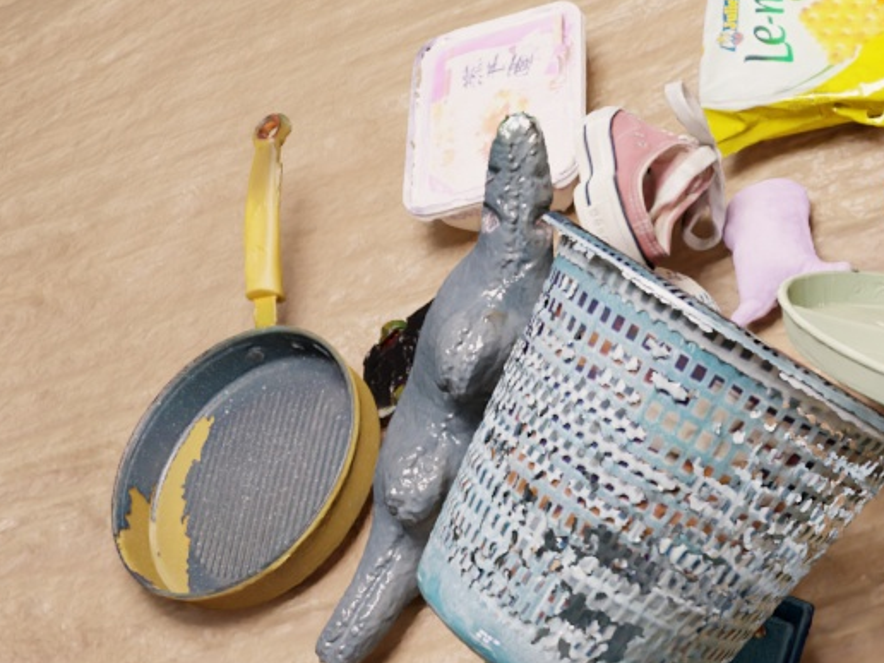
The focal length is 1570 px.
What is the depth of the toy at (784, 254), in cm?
100.9
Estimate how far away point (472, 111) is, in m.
1.107
